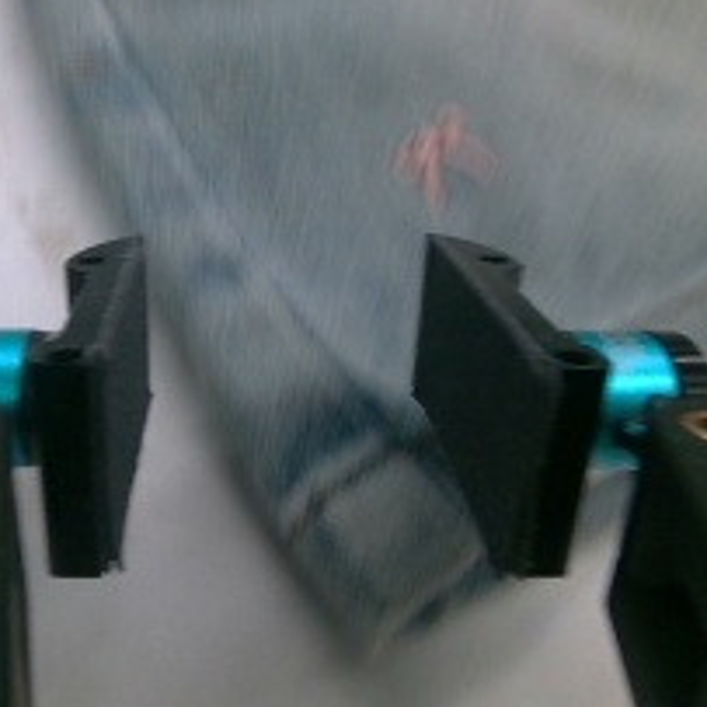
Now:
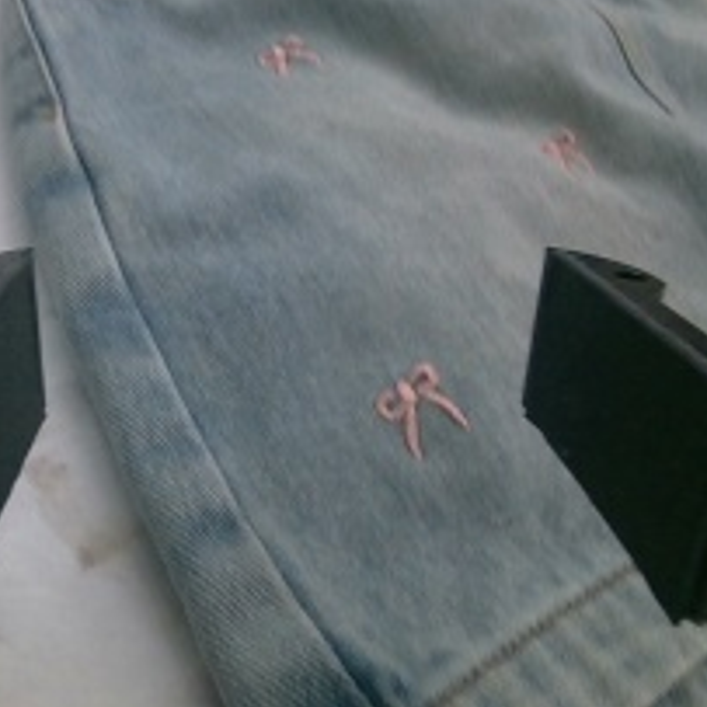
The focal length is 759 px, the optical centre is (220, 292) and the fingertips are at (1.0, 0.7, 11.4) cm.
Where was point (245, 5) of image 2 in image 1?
out of view
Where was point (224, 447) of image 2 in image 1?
[230, 194]
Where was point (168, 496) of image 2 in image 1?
[168, 246]
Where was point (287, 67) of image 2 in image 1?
out of view
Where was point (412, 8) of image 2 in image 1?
out of view
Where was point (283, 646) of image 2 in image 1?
[287, 374]
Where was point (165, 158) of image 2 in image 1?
out of view
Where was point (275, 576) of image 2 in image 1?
[279, 312]
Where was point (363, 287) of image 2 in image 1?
[381, 33]
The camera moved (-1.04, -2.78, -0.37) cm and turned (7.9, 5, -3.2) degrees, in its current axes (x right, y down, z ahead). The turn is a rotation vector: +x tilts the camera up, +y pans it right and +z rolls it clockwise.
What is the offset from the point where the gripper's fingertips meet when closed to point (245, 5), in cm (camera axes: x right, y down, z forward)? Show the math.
Match in image 1: out of view, so can't triangulate
Depth ≈ 22.7 cm
Right of the camera = (x − centre x) × depth / focal length = (245 − 220) × 22.7 / 759 = 0.7 cm
Down from the camera = (y − centre y) × depth / focal length = (5 − 292) × 22.7 / 759 = -8.6 cm
From the fingertips = (right, down, depth) − fingertips = (0.7, -8.6, 22.7) − (1.0, 0.7, 11.4) = (-0.3, -9.3, 11.3) cm
Between the fingers? no
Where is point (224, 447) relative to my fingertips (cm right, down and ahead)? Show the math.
Match in image 1: (230, 194)
Lens distortion: small
Corrected for the turn = (230, 194) rotated by (-7.9, -5, 3.2) degrees = (166, 298)
Disparity in y = 298 − 447 = -149 px
Pixels from centre = 298 − 292 = 6 px
Depth = (focal length × move down − pixels from centre × move ahead) / disparity = (759 × (-2.78) − 6 × (-0.37)) / (-149) = (-2110.02 − (-2.22)) / (-149) = -2107.8 / (-149) = 14.1 cm
Right of the camera = (x − centre x) × depth / focal length = (224 − 220) × 14.1 / 759 = 0.1 cm
Down from the camera = (y − centre y) × depth / focal length = (447 − 292) × 14.1 / 759 = 2.9 cm
From the fingertips = (right, down, depth) − fingertips = (0.1, 2.9, 14.1) − (1.0, 0.7, 11.4) = (-0.9, 2.2, 2.7) cm
Between the fingers? no
